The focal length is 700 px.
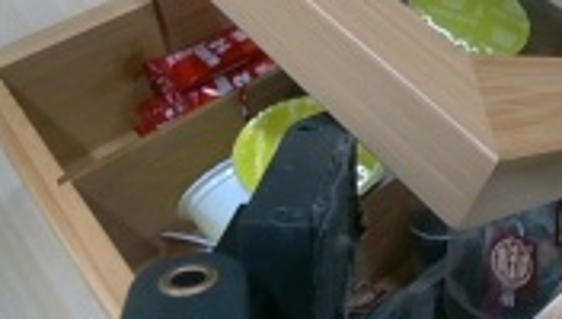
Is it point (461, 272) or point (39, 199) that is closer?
point (461, 272)

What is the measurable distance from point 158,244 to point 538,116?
23.2 cm

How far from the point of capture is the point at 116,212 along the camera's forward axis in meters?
0.277

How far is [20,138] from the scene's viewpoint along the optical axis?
0.883 ft

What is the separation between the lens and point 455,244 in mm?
228

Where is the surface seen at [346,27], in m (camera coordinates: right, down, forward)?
(0.009, -0.017, 0.090)

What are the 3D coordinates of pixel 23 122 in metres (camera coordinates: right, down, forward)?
(-0.090, -0.014, 0.274)

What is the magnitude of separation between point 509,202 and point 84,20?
255 millimetres

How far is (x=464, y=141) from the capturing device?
77 millimetres

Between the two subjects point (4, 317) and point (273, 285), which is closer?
point (273, 285)

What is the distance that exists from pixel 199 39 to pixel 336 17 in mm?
253

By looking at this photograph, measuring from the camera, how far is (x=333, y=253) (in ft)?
0.256

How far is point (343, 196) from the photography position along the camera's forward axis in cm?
8.2

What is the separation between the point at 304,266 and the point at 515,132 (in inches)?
1.23

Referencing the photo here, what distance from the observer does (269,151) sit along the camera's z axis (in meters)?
0.244

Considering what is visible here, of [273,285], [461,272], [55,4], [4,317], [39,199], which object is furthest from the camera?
[55,4]

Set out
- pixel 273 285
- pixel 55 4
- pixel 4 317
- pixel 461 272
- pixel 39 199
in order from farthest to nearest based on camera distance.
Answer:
pixel 55 4
pixel 4 317
pixel 39 199
pixel 461 272
pixel 273 285

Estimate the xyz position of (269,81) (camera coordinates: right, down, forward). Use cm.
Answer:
(-0.3, -3.1, 27.8)

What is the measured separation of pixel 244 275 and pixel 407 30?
45 mm

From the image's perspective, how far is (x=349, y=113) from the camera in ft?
0.303

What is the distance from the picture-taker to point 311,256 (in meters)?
0.070

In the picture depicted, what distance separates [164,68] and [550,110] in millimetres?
244

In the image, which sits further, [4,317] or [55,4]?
[55,4]
